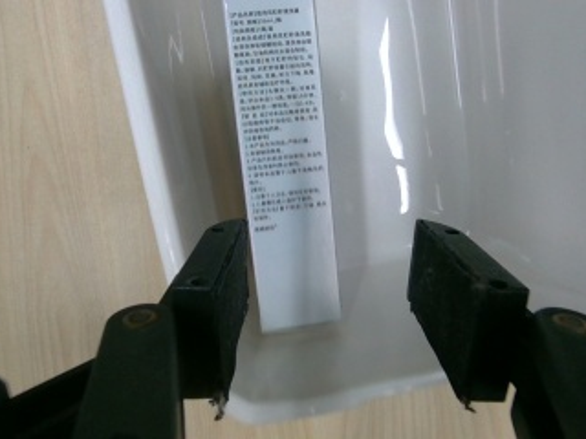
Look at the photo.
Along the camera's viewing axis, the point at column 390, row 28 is 0.245 meters out.
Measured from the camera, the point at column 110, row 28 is 0.112 meters away.
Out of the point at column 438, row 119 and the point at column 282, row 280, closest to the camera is the point at column 282, row 280.
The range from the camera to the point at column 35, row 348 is 0.256 meters.
